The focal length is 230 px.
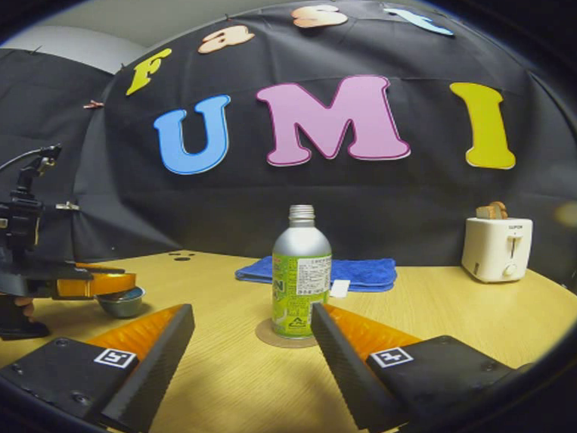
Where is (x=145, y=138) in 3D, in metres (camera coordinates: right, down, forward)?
(-0.473, -0.321, 0.626)

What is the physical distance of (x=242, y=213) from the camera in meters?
0.672

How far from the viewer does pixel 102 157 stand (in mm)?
572

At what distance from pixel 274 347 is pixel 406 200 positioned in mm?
520

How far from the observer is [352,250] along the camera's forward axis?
2.017 ft

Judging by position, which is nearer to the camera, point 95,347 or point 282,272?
point 95,347

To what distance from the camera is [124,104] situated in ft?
1.858

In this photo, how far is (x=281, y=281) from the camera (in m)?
0.231

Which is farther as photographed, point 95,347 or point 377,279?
point 377,279

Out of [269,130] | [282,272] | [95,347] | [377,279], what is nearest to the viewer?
[95,347]

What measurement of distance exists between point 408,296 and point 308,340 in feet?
0.799

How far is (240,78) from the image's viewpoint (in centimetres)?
58.2

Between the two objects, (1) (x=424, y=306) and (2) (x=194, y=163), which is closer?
(1) (x=424, y=306)

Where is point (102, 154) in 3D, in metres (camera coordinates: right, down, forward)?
(-0.638, -0.274, 0.570)

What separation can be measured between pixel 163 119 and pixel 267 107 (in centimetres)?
37.0

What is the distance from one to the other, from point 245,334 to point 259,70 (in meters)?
0.767

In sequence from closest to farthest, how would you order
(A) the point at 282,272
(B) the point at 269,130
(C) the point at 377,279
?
(A) the point at 282,272 < (C) the point at 377,279 < (B) the point at 269,130

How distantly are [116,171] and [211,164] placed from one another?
354 millimetres

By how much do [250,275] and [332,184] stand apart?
0.331 meters

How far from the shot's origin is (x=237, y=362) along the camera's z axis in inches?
7.36

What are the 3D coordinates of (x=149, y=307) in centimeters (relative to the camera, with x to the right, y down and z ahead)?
(-22.3, 16.9, 29.5)

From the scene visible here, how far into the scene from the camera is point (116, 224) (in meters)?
0.644

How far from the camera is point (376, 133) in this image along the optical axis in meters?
0.533
